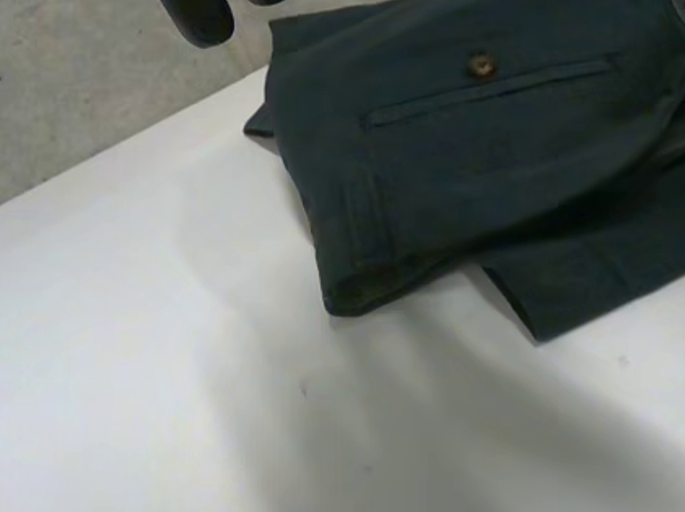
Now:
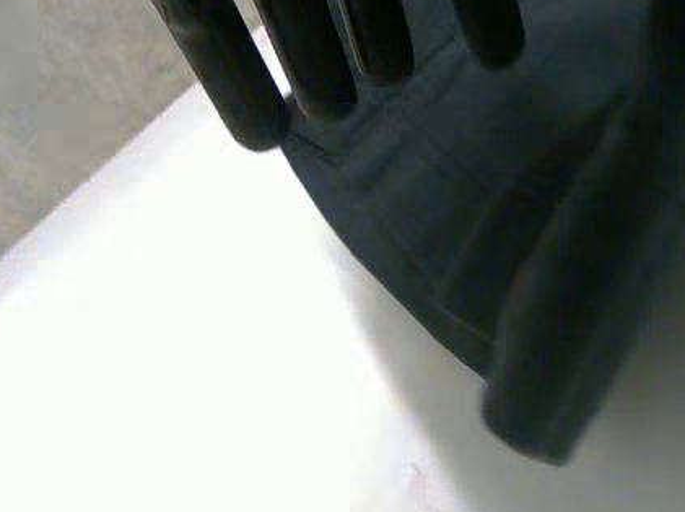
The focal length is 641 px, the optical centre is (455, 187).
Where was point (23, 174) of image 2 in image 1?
out of view
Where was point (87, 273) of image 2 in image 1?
out of view
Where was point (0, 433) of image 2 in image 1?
out of view
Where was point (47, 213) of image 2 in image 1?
out of view
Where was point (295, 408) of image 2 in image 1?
out of view
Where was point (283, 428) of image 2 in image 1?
out of view
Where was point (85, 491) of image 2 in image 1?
out of view
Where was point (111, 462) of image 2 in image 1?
out of view
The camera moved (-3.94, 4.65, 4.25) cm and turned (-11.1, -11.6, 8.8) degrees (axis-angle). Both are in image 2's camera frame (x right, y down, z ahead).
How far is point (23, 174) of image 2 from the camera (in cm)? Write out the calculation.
In image 1: out of view, so can't triangulate
Depth by eye ≈ 59.5 cm
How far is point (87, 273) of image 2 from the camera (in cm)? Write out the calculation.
In image 1: out of view, so can't triangulate
Depth by eye ≈ 46.5 cm
